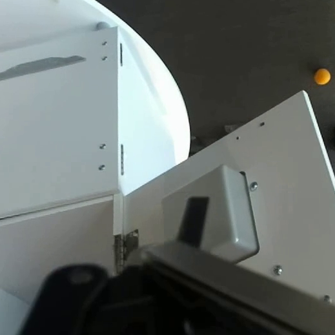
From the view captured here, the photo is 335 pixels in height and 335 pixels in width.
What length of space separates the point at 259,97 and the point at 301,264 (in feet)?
5.517

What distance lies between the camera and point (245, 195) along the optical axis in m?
0.441

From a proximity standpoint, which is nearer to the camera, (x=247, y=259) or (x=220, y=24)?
(x=247, y=259)

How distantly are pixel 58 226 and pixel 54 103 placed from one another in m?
0.181

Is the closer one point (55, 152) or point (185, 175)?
point (185, 175)

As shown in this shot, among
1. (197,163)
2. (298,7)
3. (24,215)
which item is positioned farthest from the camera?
(298,7)

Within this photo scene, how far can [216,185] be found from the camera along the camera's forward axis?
437 millimetres

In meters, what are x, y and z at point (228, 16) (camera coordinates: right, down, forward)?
(0.215, -0.534, 1.648)

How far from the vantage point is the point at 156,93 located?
0.879 meters

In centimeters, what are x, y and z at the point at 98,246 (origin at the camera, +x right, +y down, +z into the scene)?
(-8.8, 10.3, 65.2)

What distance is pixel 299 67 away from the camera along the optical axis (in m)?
1.849

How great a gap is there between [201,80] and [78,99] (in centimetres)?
127.7

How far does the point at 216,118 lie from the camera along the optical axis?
6.915ft

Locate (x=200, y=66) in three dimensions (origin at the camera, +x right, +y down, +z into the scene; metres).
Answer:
(0.130, -0.395, 1.846)

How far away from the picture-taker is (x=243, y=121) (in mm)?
2124

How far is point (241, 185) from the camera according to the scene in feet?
1.454

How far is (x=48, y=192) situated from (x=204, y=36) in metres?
1.261

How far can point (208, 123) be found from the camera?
6.972ft

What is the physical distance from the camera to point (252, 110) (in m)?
2.058

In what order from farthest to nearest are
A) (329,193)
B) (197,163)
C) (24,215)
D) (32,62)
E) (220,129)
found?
(220,129) → (32,62) → (24,215) → (197,163) → (329,193)

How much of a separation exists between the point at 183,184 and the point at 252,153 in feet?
0.281

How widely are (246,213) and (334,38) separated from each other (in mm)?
1518
